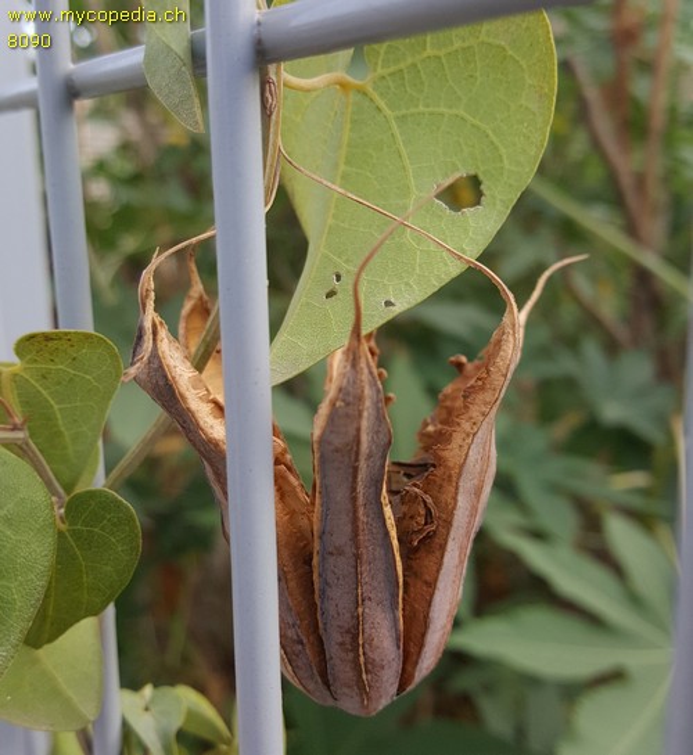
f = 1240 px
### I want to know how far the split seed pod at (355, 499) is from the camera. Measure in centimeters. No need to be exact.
It's about 12 cm away.

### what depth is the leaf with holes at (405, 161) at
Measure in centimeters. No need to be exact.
Somewhere near 14 cm.

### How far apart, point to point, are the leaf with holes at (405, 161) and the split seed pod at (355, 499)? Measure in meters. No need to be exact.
About 0.04 m apart.

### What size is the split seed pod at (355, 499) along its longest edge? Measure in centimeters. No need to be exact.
About 5 cm.

